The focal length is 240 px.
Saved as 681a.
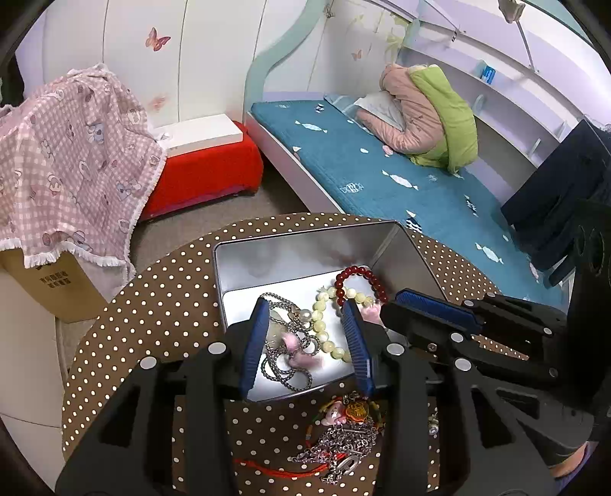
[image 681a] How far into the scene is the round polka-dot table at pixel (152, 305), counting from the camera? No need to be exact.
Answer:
16 centimeters
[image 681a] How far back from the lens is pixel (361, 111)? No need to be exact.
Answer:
117 centimeters
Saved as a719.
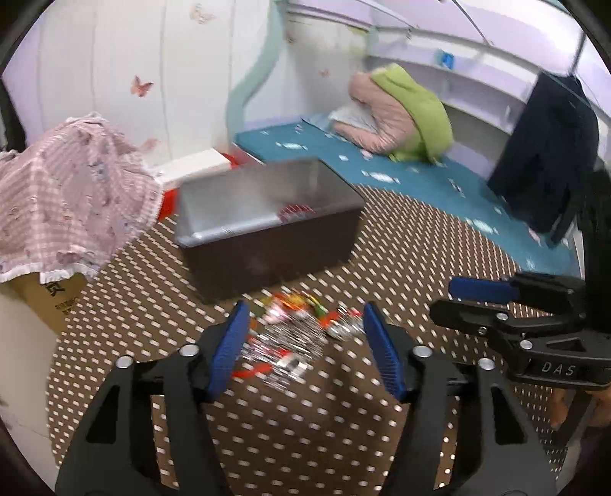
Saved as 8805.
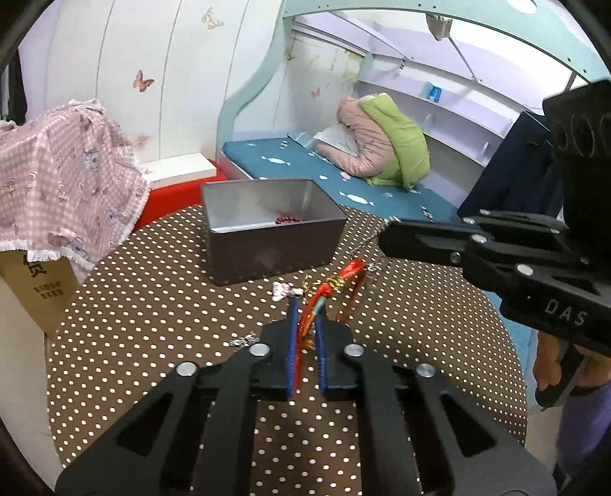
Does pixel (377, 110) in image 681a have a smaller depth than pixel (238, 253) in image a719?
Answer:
No
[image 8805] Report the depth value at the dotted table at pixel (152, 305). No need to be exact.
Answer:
18 centimeters
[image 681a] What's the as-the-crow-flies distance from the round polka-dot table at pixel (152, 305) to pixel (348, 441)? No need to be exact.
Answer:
19 centimeters
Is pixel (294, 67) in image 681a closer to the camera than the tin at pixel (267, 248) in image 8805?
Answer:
No
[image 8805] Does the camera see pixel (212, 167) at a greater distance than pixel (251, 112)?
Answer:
No
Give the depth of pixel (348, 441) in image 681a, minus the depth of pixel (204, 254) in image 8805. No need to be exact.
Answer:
-13 centimeters
